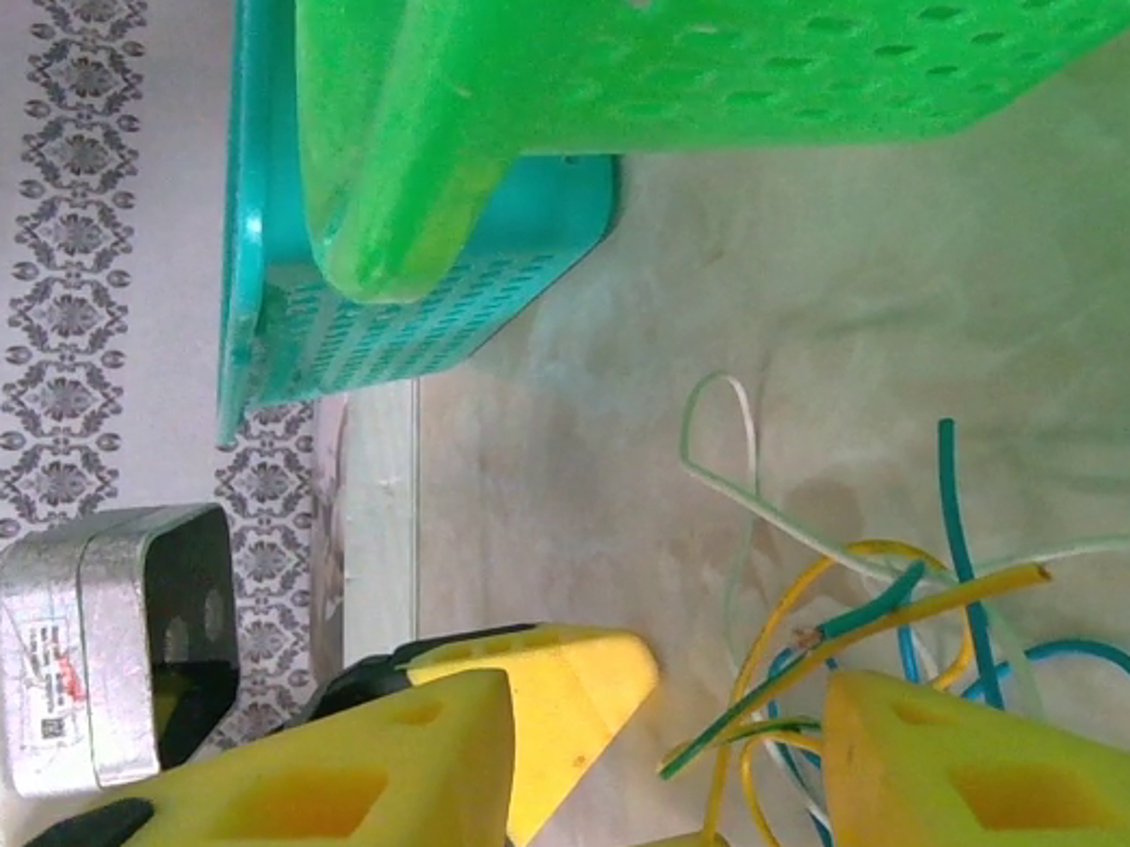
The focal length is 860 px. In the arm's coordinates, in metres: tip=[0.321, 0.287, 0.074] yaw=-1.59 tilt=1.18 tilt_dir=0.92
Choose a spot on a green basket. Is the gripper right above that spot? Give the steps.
Green basket: pixel (763, 33)
Going straight down, the gripper lands at: (1060, 659)
Gap right in the picture ≈ 0.015 m (as if seen from straight overhead; perspective puts the point's pixel left of the landing spot)
Gap up in the picture ≈ 0.072 m
Picture right, in the arm's axes = (cos(yaw), sin(yaw)) = (cos(-1.59), sin(-1.59)) = (-0.019, -1.000)
Picture up, in the arm's axes = (-sin(yaw), cos(yaw)) = (1.000, -0.019)
Move = gap right × picture right + gap up × picture up = 0.015 × (-0.019, -1.000) + 0.072 × (1.000, -0.019) = (0.072, -0.016) m
Goal = tip + move = (0.321, 0.287) + (0.072, -0.016) = (0.393, 0.271) m
Distance to move = √(0.072² + (-0.016)²) = 0.074 m
Lined up (within 0.02 m)? 0.074 ≥ 0.02, so no
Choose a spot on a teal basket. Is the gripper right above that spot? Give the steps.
Teal basket: pixel (297, 343)
Going straight down, the gripper lands at: (1060, 659)
Gap right in the picture ≈ -0.192 m
Gap up in the picture ≈ 0.070 m
Picture right, in the arm's axes = (cos(yaw), sin(yaw)) = (cos(-1.59), sin(-1.59)) = (-0.019, -1.000)
Picture up, in the arm's axes = (-sin(yaw), cos(yaw)) = (1.000, -0.019)
Move = gap right × picture right + gap up × picture up = -0.192 × (-0.019, -1.000) + 0.070 × (1.000, -0.019) = (0.074, 0.191) m
Goal = tip + move = (0.321, 0.287) + (0.074, 0.191) = (0.395, 0.478) m
Distance to move = √(0.074² + 0.191²) = 0.205 m
Lined up (within 0.02 m)? 0.205 ≥ 0.02, so no
